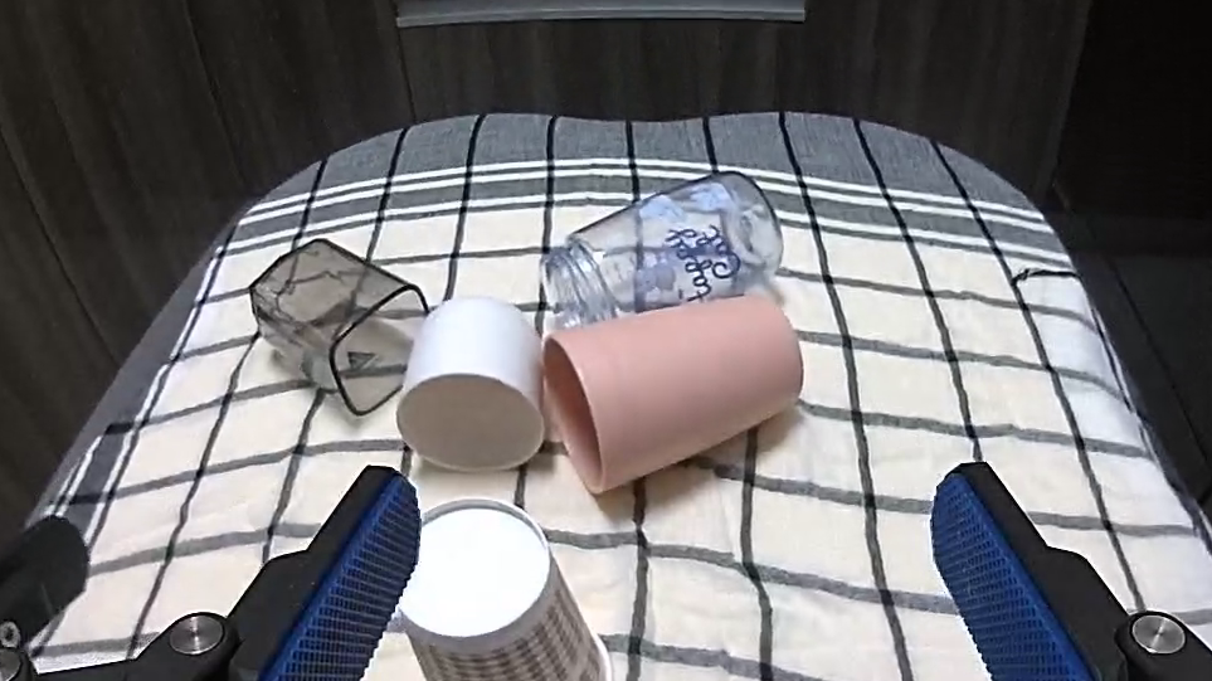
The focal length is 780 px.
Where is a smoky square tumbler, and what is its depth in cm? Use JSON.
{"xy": [336, 321], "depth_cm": 36.6}
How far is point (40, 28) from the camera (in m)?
0.722
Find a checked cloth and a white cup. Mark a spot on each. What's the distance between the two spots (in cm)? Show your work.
Checked cloth: at (789, 662), depth ≈ 28.0 cm
White cup: at (476, 387), depth ≈ 32.7 cm
Gap across the image ≈ 16.9 cm
Depth gap = 32.7 − 28.0 = 4.7 cm
Distance = √(gap across the image² + depth gap²) = √(16.9² + 4.7²) = 17.5 cm
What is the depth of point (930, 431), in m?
0.372
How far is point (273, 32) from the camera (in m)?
1.075
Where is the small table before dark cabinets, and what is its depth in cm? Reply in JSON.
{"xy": [769, 599], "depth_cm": 30.4}
